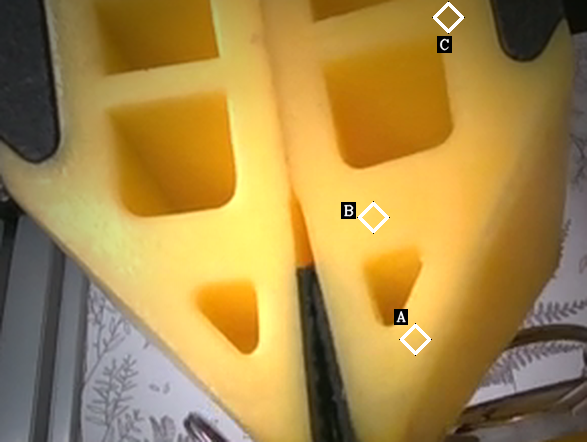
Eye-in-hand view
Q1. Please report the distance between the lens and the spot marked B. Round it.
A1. I'd estimate 6 centimetres.

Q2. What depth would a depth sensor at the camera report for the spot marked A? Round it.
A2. Roughly 6 centimetres.

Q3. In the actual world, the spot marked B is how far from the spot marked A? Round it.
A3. ~1 centimetre

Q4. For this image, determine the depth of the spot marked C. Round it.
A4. It's 7 centimetres away.

